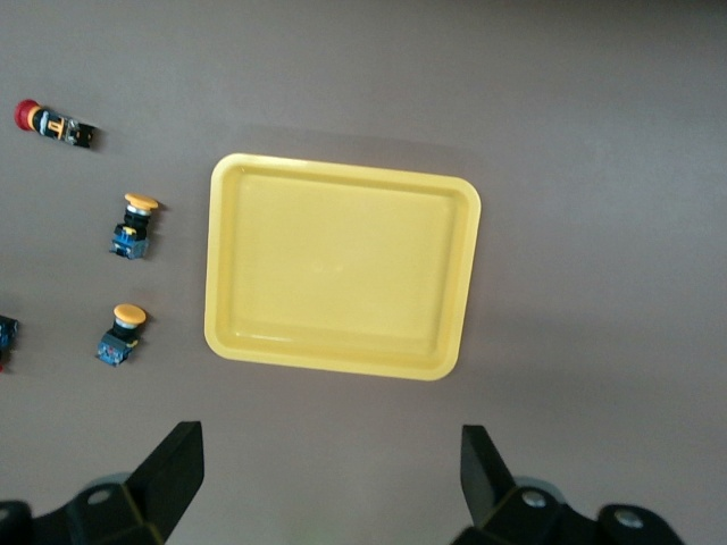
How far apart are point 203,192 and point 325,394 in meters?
0.32

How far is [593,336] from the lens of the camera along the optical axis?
602 millimetres

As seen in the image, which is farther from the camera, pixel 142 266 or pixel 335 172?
pixel 142 266

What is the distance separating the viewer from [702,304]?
0.59 m

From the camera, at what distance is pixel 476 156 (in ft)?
1.84

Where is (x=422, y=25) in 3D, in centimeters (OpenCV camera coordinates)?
(6.8, -30.5, 53.5)

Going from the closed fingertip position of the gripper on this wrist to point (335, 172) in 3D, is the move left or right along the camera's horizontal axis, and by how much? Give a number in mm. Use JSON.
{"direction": "left", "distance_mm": 27}

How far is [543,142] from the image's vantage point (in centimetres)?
55.7

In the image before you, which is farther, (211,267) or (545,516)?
(211,267)

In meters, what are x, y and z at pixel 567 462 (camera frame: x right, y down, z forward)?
(0.294, 0.276, 0.637)

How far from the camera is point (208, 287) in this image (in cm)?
57.1

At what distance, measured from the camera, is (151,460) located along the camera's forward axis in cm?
12.3

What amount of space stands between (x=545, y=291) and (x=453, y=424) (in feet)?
0.75

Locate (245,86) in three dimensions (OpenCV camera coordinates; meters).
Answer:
(-0.152, -0.237, 0.552)

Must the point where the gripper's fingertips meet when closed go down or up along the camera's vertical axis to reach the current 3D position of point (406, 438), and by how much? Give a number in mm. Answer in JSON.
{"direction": "down", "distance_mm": 178}

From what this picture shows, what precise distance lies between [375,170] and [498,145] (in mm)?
161

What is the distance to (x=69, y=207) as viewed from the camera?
583 mm

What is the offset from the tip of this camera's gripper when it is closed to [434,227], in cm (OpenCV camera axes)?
(10.0, -12.1, 41.6)

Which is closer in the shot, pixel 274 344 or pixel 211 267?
pixel 211 267

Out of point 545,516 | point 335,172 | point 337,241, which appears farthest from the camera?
point 337,241

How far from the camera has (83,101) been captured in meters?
0.56

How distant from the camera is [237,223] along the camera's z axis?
0.58 meters

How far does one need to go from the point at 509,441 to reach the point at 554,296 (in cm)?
22.0

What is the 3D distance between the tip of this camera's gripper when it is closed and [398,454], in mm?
520

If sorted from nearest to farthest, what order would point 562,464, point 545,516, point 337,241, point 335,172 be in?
1. point 545,516
2. point 335,172
3. point 337,241
4. point 562,464

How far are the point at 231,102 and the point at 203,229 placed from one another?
168 mm

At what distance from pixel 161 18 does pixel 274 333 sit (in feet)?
1.39
